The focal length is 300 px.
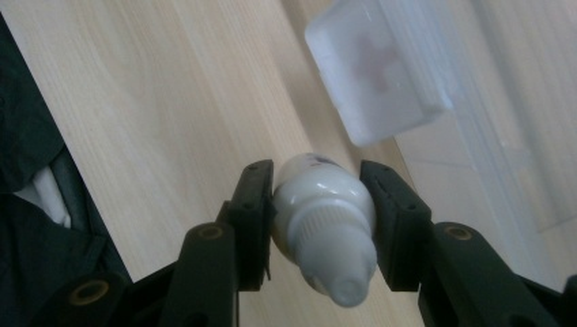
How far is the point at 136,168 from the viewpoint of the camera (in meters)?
0.210

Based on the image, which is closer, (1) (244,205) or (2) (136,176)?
(1) (244,205)

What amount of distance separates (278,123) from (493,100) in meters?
0.155

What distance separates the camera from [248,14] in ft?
0.667

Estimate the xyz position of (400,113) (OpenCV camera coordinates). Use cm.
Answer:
(5.1, -2.2, 13.3)

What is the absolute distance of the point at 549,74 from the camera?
0.210 metres

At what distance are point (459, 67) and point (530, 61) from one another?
5.1 cm

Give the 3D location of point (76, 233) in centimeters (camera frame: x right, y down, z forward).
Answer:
(-21.0, 7.0, 29.2)

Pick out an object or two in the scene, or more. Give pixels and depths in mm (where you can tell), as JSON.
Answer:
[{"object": "small white squeeze bottle", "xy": [325, 225], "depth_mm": 71}, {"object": "clear box", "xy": [381, 68]}]

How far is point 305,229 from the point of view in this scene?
0.074 meters

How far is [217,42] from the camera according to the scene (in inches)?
8.04

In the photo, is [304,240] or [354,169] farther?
[354,169]

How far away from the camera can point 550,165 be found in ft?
0.707

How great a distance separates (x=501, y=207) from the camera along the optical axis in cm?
21.7

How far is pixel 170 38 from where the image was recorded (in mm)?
204

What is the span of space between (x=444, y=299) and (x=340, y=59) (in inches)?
4.62

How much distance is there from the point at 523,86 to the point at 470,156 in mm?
61
